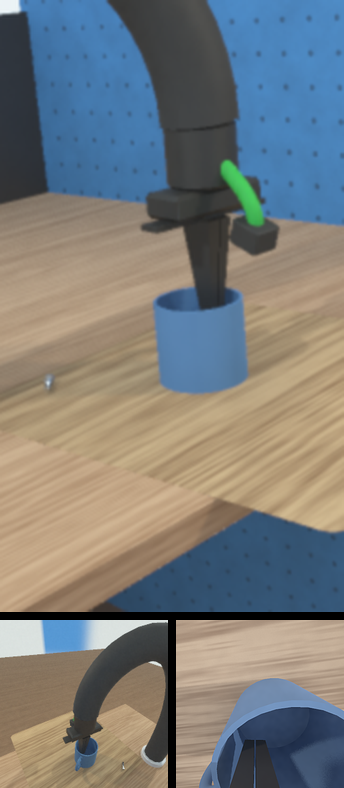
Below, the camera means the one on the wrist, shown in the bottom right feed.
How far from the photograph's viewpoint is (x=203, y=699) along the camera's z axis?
130mm

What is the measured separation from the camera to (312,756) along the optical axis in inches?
4.41

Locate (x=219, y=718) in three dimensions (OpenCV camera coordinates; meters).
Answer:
(-0.045, 0.016, 0.137)

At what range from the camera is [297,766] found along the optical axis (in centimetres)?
11.5

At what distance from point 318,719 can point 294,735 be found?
1.52 inches

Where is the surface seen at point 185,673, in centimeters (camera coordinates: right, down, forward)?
(-7.4, -3.1, 12.1)

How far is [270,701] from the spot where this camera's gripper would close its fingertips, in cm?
4.8

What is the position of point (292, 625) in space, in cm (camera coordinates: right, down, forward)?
(2.9, -6.8, 11.2)

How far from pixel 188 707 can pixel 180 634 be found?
71 mm

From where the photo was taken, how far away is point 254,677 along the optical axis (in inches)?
4.92

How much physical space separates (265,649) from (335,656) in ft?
0.21

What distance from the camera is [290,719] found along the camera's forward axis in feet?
0.45

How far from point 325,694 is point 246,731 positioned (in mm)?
91

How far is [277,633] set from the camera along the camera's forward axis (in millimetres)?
113

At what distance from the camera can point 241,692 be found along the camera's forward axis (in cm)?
12.9

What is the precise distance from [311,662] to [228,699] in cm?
8.9

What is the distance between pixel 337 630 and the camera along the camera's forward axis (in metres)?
0.12

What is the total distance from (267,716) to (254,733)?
25 millimetres

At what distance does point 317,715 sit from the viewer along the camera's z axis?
114 millimetres
